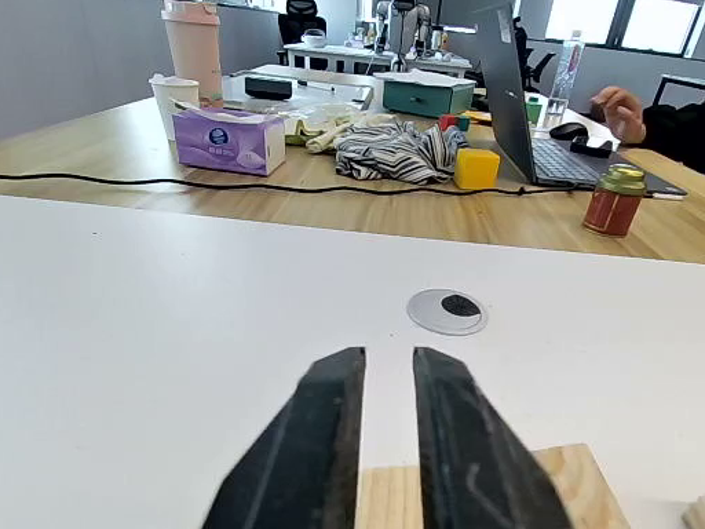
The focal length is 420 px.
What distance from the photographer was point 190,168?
61.1 centimetres

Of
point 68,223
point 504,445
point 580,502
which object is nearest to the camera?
point 504,445

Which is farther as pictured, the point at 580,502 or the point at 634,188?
the point at 634,188

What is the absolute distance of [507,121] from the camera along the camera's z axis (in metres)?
0.73

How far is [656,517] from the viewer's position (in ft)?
0.54

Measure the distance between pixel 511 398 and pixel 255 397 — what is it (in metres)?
0.14

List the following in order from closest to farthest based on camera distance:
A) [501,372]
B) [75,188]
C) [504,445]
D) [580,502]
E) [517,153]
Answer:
[504,445] < [580,502] < [501,372] < [75,188] < [517,153]

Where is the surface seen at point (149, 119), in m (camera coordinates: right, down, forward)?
(-0.363, -0.256, 0.821)

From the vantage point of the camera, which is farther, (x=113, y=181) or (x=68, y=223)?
(x=113, y=181)

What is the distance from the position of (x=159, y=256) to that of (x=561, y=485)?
0.32m

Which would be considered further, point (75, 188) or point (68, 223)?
point (75, 188)

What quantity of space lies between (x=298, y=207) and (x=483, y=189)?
0.891 feet

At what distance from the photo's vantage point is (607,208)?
0.48 m

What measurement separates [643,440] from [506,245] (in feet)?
0.77

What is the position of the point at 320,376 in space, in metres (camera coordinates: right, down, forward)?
(-0.006, 0.022, 0.079)

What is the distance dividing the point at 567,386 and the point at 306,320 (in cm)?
17.2

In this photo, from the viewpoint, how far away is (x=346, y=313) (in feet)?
0.96

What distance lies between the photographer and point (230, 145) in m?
0.61

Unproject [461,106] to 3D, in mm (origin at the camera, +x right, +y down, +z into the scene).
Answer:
(287, -405, 1135)

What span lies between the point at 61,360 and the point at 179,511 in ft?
0.42

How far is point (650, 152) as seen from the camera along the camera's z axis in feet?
3.05

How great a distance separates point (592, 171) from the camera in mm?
714

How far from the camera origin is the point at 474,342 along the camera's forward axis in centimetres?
27.2
